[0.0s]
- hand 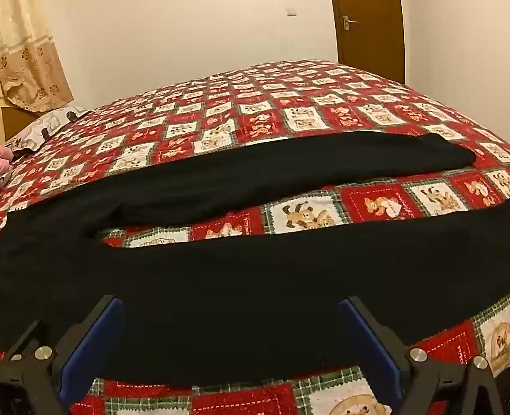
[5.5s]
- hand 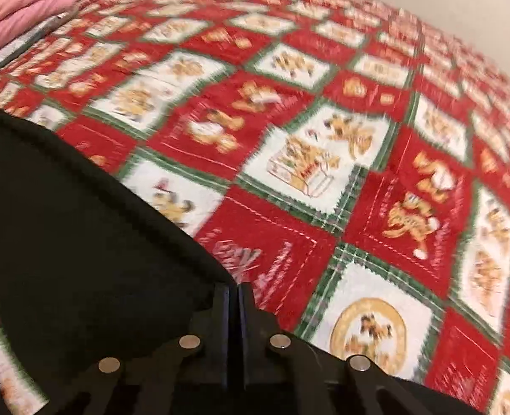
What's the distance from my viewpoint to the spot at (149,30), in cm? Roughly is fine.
32 centimetres
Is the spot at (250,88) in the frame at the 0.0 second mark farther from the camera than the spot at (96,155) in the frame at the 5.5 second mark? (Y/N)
Y
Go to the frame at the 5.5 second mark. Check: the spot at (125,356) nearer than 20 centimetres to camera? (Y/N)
Y
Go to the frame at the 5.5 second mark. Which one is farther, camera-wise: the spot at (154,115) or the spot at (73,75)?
The spot at (73,75)
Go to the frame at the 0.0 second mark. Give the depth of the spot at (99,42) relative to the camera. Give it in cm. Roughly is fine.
168 centimetres
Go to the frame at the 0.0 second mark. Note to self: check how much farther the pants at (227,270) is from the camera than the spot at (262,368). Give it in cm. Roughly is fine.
6 centimetres
